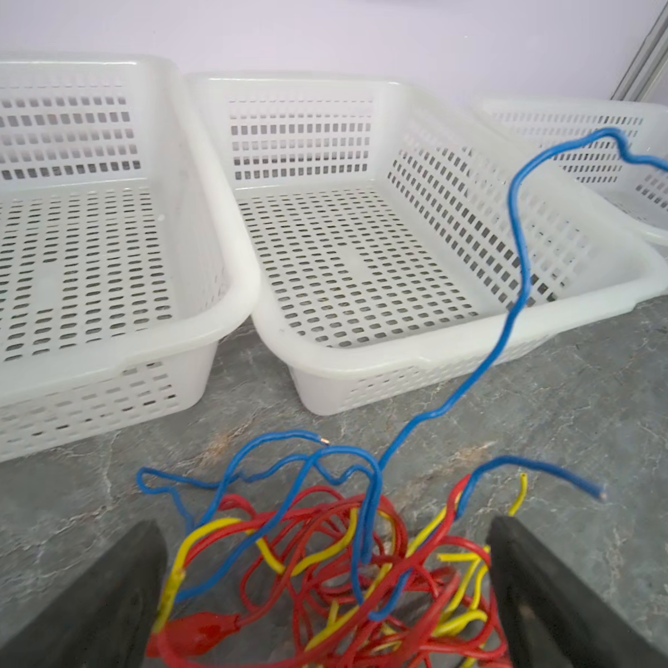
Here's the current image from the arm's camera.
the white basket at pixel (9, 219) left-right offset = 27cm to the left.
axial distance tip to the white basket at pixel (9, 219) = 29cm.
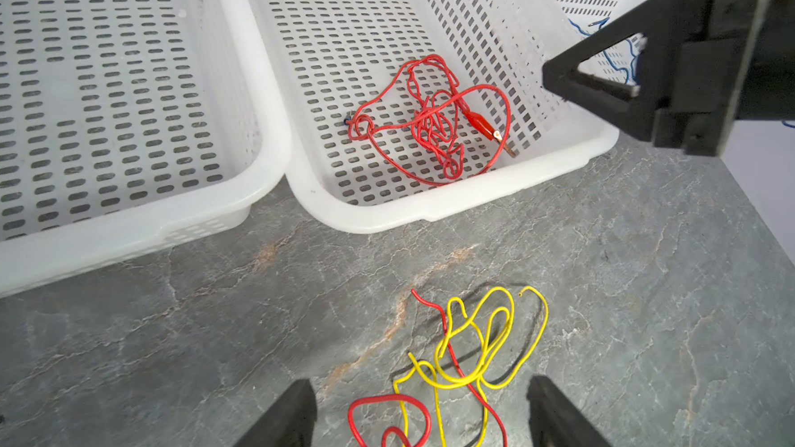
the white basket at pixel (128, 107) left-right offset = 22cm to the left.
axial distance tip to the white basket at pixel (128, 107) = 19cm.
